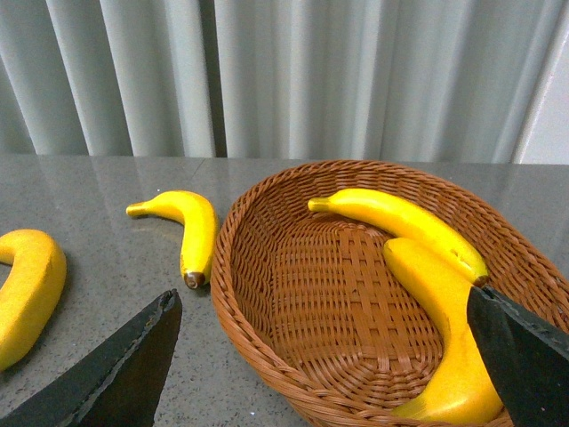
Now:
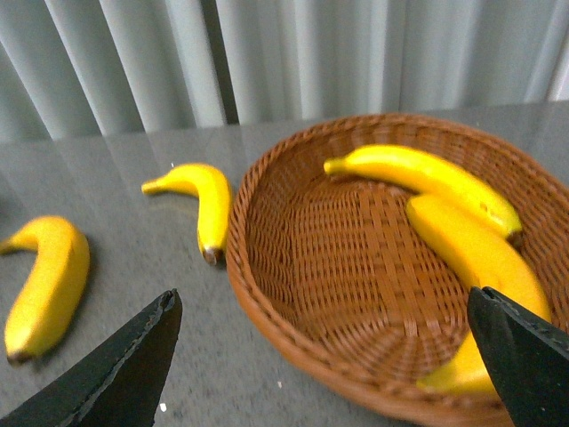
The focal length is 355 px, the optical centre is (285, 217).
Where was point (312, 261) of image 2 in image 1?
[291, 293]
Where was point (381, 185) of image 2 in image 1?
[361, 226]
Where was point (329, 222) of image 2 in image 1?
[310, 257]
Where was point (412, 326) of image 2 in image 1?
[384, 361]
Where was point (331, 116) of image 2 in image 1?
[315, 159]
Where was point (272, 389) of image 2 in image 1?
[244, 417]
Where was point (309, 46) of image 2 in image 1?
[301, 93]
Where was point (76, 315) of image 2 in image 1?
[46, 331]
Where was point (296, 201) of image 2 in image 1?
[279, 235]
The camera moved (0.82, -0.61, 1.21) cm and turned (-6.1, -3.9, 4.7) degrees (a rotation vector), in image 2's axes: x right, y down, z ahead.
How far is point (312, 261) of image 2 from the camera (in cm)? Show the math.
Same point in image 1: (291, 293)
Lens distortion: small
Corrected for the turn = (291, 293) rotated by (6.1, 3.9, -4.7) degrees = (320, 253)
Disparity in x = 320 - 312 = 8 px, too small to triangulate
Estimated depth ~ 30.9 cm
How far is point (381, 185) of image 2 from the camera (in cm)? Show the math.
Same point in image 1: (361, 226)
Lens distortion: small
Corrected for the turn = (361, 226) rotated by (6.1, 3.9, -4.7) degrees = (386, 181)
Disparity in x = 386 - 381 = 5 px, too small to triangulate
Estimated depth ~ 38.4 cm
